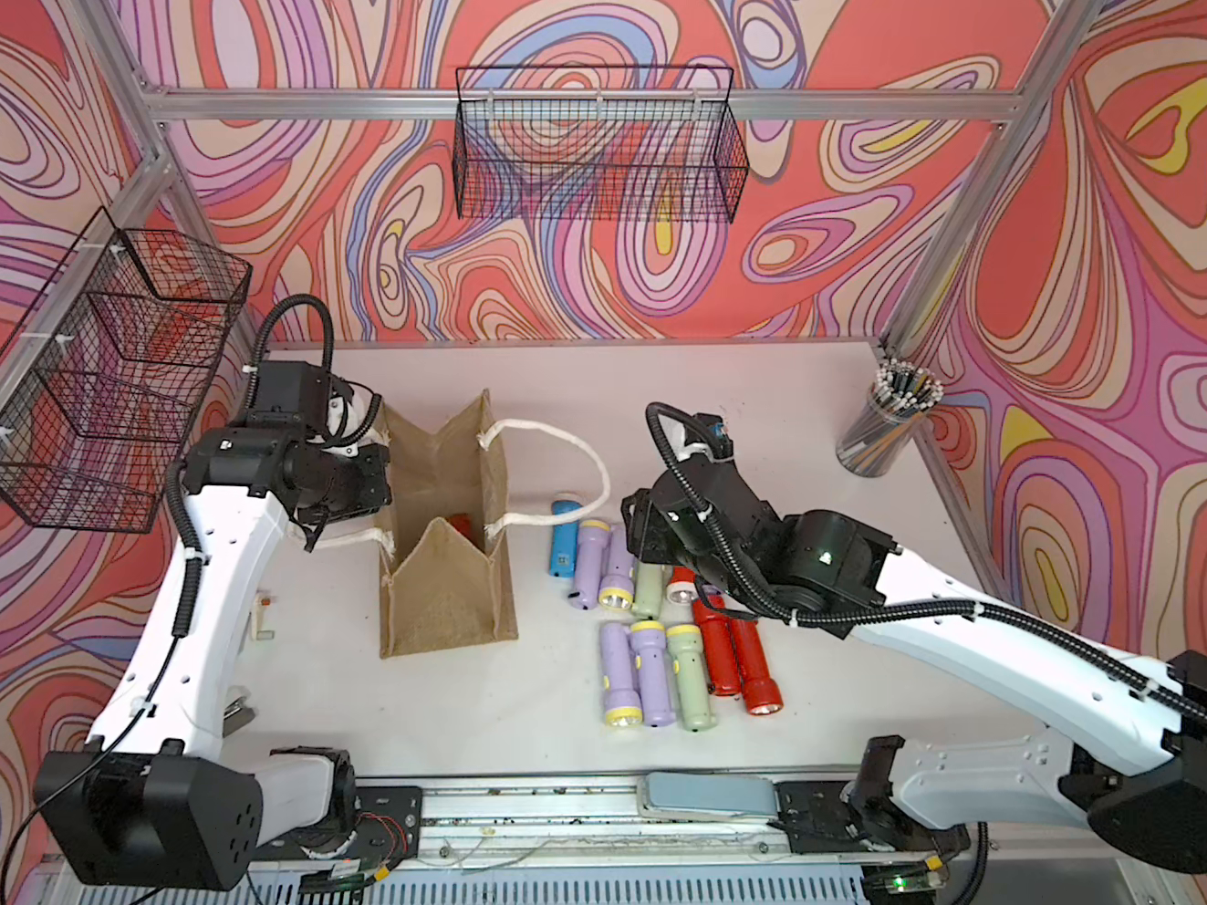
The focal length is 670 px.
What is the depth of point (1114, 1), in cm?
78.5
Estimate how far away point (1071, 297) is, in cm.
84.0
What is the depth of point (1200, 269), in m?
0.675
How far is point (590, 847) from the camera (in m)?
0.743
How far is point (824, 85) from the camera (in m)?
0.909
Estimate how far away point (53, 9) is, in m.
0.765
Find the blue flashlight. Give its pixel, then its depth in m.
(564, 555), 0.933 m
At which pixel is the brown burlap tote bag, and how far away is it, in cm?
(445, 573), 78.1 cm
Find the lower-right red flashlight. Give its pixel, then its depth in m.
(763, 696), 0.813 m
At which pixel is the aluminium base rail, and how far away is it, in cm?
(609, 844), 74.3 cm
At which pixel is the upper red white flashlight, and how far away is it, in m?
(678, 606), 0.904 m
